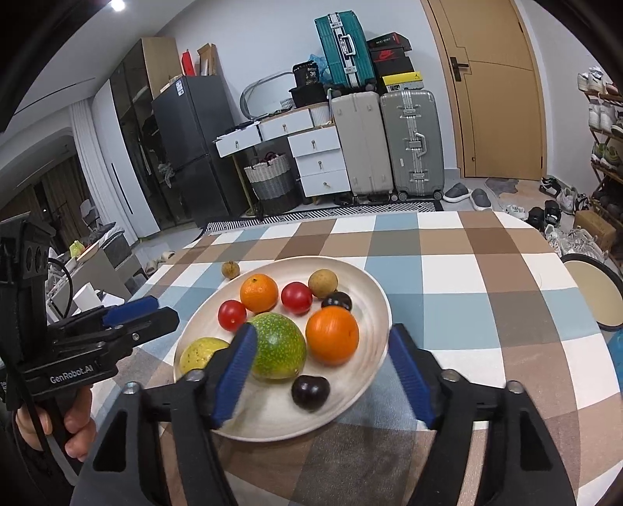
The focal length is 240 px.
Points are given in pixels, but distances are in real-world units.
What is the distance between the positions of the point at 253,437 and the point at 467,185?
1954 millimetres

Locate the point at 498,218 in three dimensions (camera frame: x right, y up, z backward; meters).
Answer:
(0.260, 0.075, -0.279)

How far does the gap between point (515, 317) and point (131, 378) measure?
0.411 m

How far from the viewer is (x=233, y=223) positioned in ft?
6.270

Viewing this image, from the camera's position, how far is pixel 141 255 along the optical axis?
2.261m

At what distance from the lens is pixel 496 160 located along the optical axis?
1.456 metres

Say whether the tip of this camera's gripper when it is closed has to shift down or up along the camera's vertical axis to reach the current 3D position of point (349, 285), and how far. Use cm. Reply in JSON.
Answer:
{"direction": "up", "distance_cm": 2.2}

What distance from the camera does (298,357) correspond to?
15.5 centimetres

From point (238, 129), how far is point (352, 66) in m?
0.924

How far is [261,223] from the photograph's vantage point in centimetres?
174.5

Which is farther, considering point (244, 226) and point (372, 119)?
point (244, 226)

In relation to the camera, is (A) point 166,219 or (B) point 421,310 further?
(A) point 166,219

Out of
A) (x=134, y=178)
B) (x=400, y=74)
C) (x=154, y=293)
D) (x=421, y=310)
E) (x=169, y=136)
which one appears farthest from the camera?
(x=134, y=178)

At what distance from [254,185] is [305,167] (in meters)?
0.449

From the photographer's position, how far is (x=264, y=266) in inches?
10.59

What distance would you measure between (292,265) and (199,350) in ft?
0.471

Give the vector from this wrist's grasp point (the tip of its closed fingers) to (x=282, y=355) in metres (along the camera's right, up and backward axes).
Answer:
(-0.028, -0.019, -0.019)

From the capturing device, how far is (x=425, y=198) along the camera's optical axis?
1435mm

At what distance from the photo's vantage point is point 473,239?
0.846 feet

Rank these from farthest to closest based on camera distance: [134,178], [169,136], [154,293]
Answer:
[134,178], [169,136], [154,293]

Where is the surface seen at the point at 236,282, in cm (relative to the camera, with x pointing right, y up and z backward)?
(-9.9, -1.5, -26.2)

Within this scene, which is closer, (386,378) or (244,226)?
(386,378)

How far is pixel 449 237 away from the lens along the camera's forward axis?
274mm

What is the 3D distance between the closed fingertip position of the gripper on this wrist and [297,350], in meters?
0.037

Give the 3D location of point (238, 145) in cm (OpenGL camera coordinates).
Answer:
(-63.0, 91.8, -151.5)

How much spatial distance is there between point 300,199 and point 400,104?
1.057 m

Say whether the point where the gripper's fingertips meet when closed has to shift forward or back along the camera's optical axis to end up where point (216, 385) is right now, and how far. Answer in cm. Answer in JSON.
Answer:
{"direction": "back", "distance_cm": 6.0}
